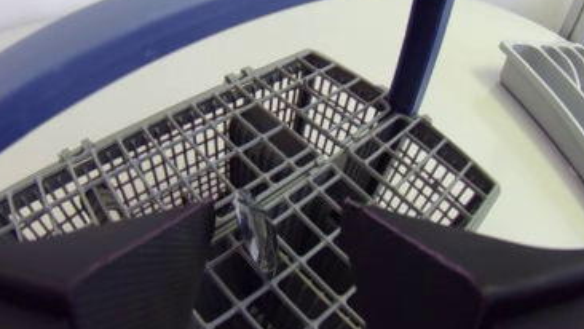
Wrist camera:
Is the point at (x=267, y=257) or the blue handle near (x=152, y=13) the nearer one?
Answer:
the blue handle near (x=152, y=13)
How much further from the lens than the point at (x=283, y=278) is the point at (x=331, y=66)?
Answer:
around 86 mm
Find the distance between the point at (x=509, y=181) and the camera.
Answer:
around 335 mm
What's the z-distance of the point at (x=7, y=109) from the camera?
Answer:
around 45 mm
Is the camera more than 800 mm away from the point at (x=520, y=87)? Reply YES or NO.
Answer:
NO
From the camera, how far is the point at (x=316, y=309)?
Answer:
around 128 mm
how far between the blue handle near (x=152, y=13) and the point at (x=283, y=278)
Answer:
around 103 mm
